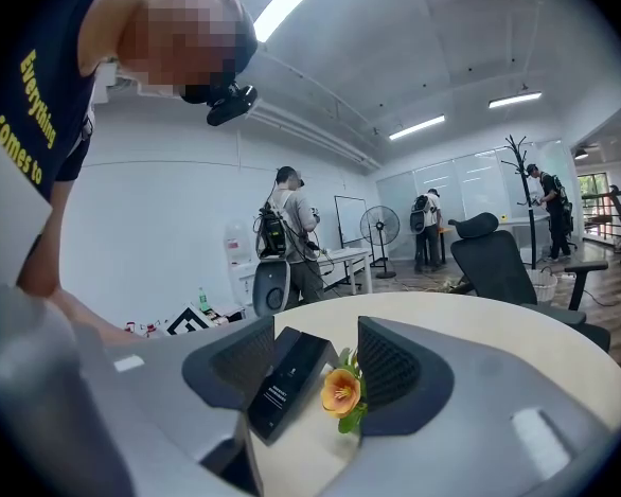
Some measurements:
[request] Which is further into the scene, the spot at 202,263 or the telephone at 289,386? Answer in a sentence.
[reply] Out of the spot at 202,263 and the telephone at 289,386, the one further from the camera is the spot at 202,263.
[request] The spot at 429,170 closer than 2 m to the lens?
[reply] No
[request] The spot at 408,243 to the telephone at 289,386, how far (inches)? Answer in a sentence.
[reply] Measured point to point, the spot at 408,243 and the telephone at 289,386 are 181.2 in apart.
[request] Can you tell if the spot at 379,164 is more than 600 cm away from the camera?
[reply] No
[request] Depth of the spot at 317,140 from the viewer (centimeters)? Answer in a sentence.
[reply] Along the camera's viewing axis, the spot at 317,140 is 248.0 cm out.
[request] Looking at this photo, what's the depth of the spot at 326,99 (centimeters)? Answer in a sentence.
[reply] In camera coordinates, the spot at 326,99 has a depth of 240.0 cm.
